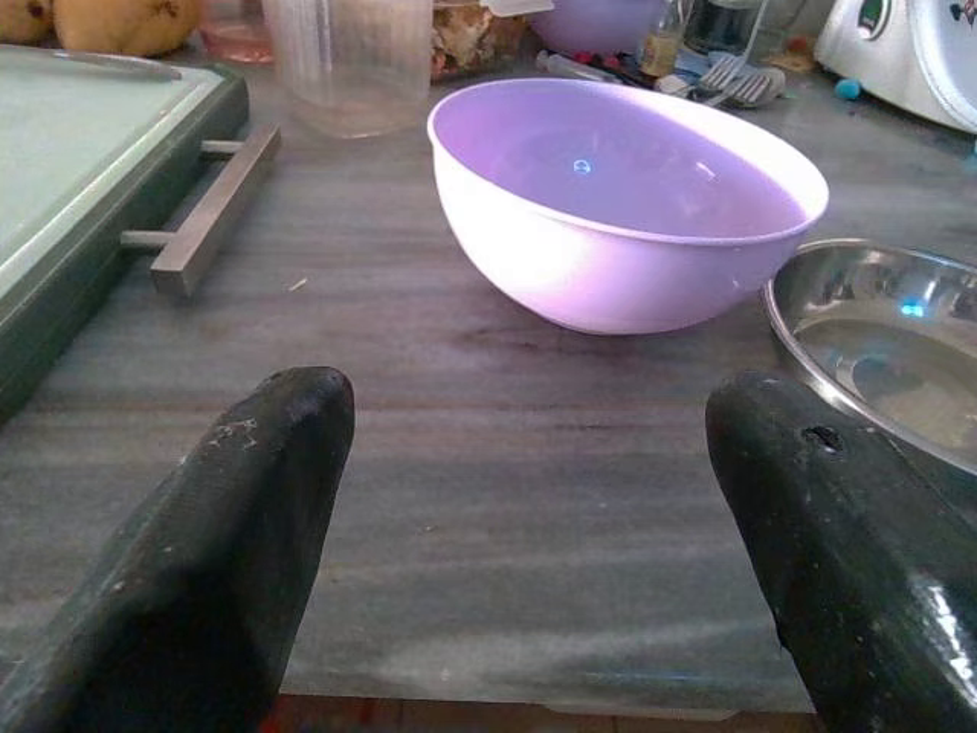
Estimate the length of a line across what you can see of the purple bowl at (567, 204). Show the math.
Real size: about 11.3 cm
Edges: (437, 187), (803, 236)
Size in the image = sqrt((803 - 437)^2 + (236 - 187)^2) = 369 px
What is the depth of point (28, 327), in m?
0.180
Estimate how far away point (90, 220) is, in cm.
21.8
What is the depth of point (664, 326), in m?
0.202
